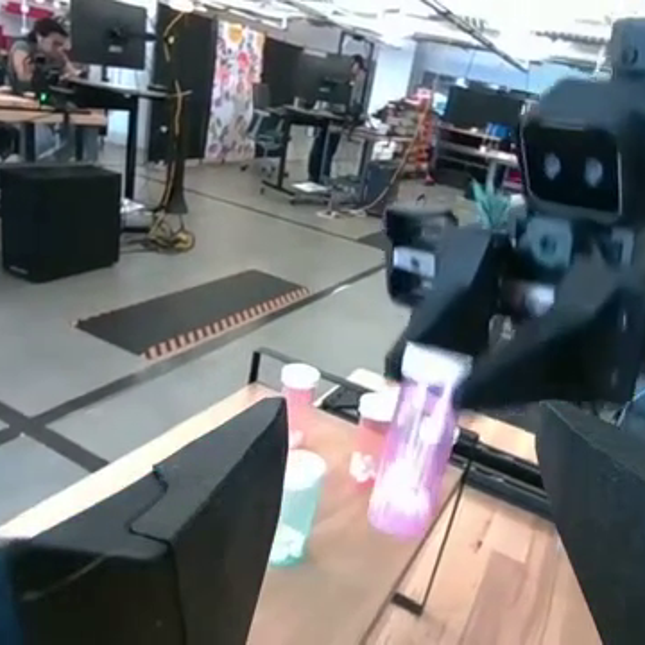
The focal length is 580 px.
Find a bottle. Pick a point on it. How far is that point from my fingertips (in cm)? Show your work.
Where the fingertips would meet: pixel (424, 429), depth ~ 11.0 cm
Bottle: pixel (425, 423), depth ~ 19.6 cm
Ahead = object depth - fingertip depth = 19.6 - 11.0 = 8.6 cm
Right of the fingertips ~ 0.8 cm
Down from the fingertips ~ 1.3 cm
Straight-line distance = sqrt(ahead**2 + right**2 + down**2) = sqrt(8.6**2 + 0.8**2 + 1.3**2) = 8.7 cm
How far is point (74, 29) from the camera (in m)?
3.377
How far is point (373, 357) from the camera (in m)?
3.042
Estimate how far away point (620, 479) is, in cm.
7.9
